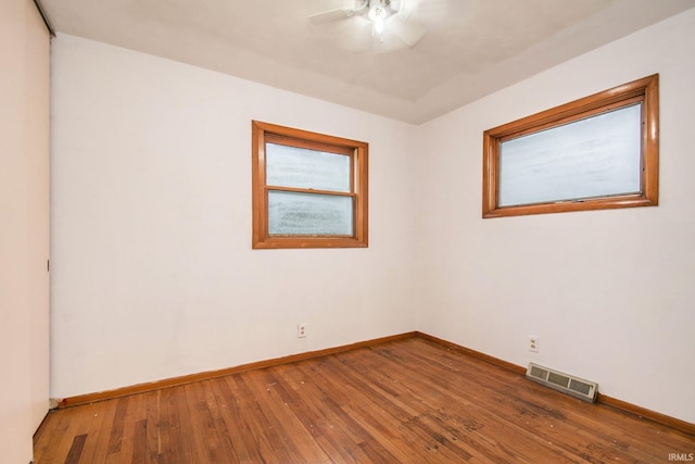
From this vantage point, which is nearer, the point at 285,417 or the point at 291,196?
the point at 285,417

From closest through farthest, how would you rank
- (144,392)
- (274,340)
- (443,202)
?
(144,392), (274,340), (443,202)

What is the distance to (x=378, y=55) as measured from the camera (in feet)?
7.65

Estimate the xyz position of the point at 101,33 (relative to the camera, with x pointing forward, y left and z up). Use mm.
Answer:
(2084, 1706, 1379)

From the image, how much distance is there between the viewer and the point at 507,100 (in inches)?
111

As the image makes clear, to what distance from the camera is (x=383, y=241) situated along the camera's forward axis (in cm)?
354

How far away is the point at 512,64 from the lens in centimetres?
244

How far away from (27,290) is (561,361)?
358 cm

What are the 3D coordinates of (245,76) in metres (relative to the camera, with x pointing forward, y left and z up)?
(2.66, 0.90, 1.38)

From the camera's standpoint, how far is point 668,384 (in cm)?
190

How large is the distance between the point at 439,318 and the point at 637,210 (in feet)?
6.71

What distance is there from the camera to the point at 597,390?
2.19 meters

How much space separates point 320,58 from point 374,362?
8.95ft

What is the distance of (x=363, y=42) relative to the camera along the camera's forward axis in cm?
217

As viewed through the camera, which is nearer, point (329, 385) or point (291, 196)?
point (329, 385)

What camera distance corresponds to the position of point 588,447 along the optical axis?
168 centimetres

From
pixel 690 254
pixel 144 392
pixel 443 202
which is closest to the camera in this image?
pixel 690 254

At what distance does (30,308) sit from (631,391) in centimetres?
376

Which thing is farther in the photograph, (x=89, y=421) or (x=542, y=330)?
(x=542, y=330)

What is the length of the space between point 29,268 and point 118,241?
590 mm

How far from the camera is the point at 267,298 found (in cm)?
279

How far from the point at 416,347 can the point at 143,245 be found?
2.81 m

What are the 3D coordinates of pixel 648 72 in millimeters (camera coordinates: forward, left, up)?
(2002, -2008, 1064)
